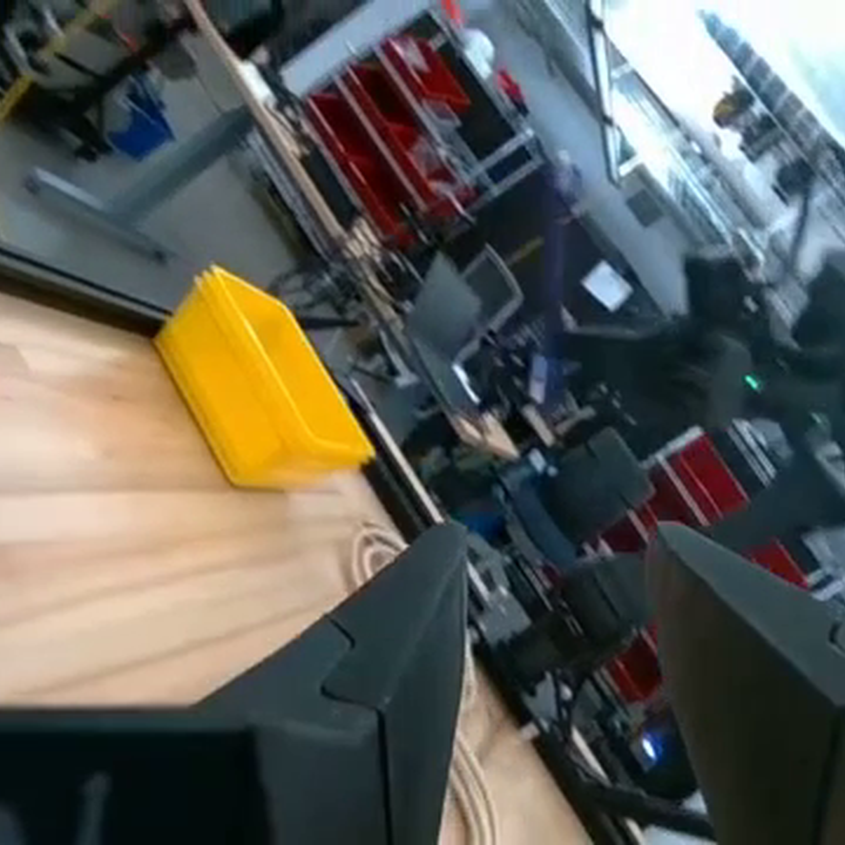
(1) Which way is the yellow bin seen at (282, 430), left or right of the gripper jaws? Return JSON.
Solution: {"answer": "left"}
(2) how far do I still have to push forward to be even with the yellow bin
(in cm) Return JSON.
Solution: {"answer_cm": 37.5}
